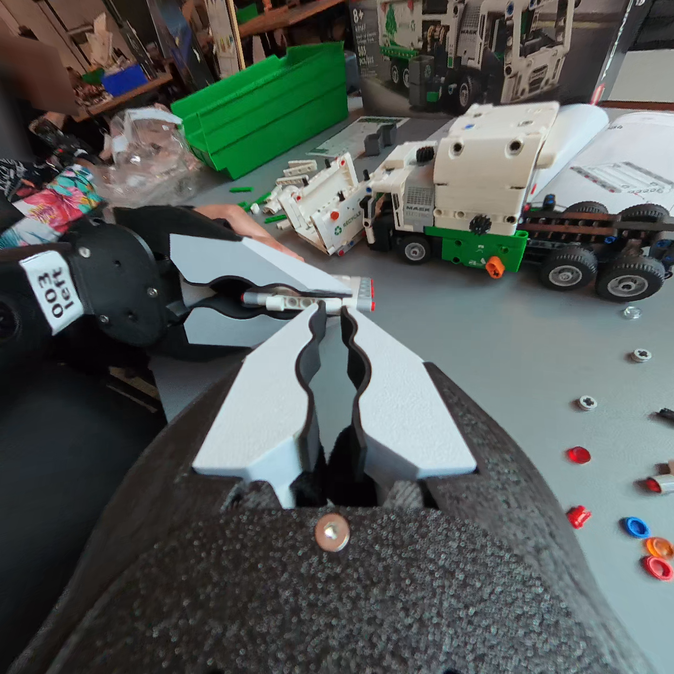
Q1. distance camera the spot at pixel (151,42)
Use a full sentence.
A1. From where the picture was taken, the spot at pixel (151,42) is about 3556 mm away.

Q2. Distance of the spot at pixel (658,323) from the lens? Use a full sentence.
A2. The spot at pixel (658,323) lies at roughly 175 mm from the camera.

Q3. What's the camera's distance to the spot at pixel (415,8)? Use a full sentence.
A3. Measured from the camera, the spot at pixel (415,8) is 371 mm away.

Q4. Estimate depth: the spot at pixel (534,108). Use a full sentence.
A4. The depth of the spot at pixel (534,108) is 174 mm.

